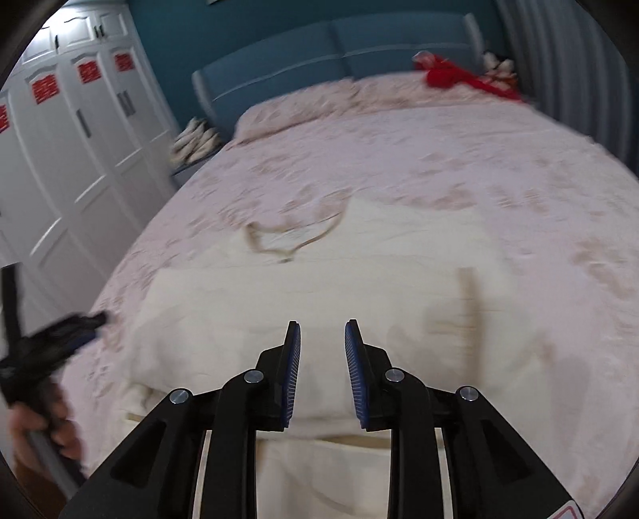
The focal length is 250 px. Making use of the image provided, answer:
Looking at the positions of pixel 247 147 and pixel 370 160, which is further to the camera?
pixel 247 147

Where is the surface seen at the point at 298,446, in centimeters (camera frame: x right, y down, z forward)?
(-1.9, 14.5, 16.4)

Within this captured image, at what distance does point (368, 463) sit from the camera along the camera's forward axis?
0.449 feet

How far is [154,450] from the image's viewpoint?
4.4cm

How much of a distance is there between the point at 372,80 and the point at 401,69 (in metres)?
0.332

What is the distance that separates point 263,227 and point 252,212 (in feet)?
0.282

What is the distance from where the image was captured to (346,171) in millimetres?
522

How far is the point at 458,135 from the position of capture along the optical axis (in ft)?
1.794

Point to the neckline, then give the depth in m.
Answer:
[292, 235], 0.403 m

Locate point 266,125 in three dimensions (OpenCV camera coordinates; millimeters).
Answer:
(-273, -713, 1072)

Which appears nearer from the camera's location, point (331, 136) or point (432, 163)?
point (432, 163)

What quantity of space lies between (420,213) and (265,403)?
0.335m

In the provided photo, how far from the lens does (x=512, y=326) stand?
0.189m

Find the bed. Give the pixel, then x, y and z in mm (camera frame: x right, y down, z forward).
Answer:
(460, 159), at (308, -241, 446)

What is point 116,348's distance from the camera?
1.092 ft

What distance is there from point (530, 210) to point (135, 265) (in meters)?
0.881

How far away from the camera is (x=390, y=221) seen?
1.068ft

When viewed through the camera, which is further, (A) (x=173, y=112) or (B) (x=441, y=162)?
(A) (x=173, y=112)

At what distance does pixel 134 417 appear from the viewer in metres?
0.206

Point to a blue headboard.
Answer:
(336, 40)
